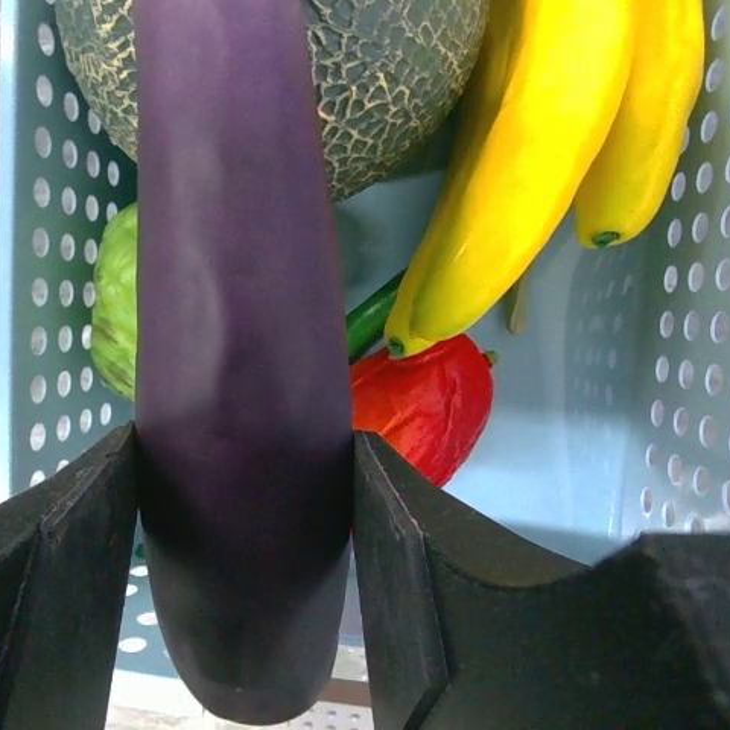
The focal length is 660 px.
Question: Looking at the gripper, is the light-blue perforated plastic basket seen at column 641, row 437 off to its left or its right? Tell me briefly.
Answer: Pretty sure it's right.

Question: Do I correct left or right to get aligned with the dark green netted round fruit seen at column 394, row 46? Reply in plain English.
Answer: The dark green netted round fruit seen at column 394, row 46? right.

Question: What is the depth value of the smooth purple eggplant seen at column 242, row 399? Tell me briefly.
Answer: 11.9 cm.

Question: Ignoring left-right and up-down, how far ahead of the fingers along the approach axis is the light-blue perforated plastic basket seen at column 641, row 437? Reply in plain English.
Answer: The light-blue perforated plastic basket seen at column 641, row 437: 4.9 cm.

